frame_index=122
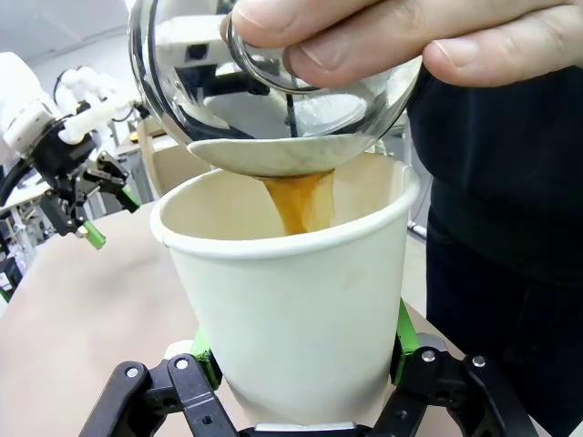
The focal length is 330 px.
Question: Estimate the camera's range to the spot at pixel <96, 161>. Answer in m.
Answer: About 0.41 m.

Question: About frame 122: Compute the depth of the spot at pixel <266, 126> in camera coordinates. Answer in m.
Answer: Around 0.08 m.

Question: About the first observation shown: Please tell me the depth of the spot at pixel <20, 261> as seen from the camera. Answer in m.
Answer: Looks like 1.75 m.

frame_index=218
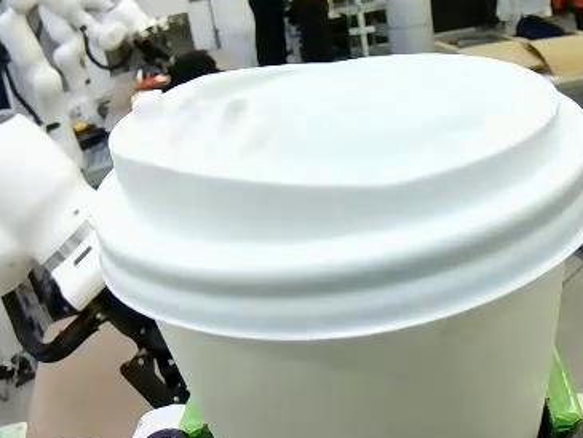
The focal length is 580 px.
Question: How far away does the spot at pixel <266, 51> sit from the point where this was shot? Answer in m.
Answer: The depth is 4.69 m.

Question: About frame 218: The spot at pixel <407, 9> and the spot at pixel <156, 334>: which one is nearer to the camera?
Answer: Pretty sure it's the spot at pixel <156, 334>.

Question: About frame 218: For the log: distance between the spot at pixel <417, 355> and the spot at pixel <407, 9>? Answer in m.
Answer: Looks like 4.75 m.

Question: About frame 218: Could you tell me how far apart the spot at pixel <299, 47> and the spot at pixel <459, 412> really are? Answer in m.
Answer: It's about 4.70 m.

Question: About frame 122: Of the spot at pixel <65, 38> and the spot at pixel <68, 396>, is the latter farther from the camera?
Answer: no

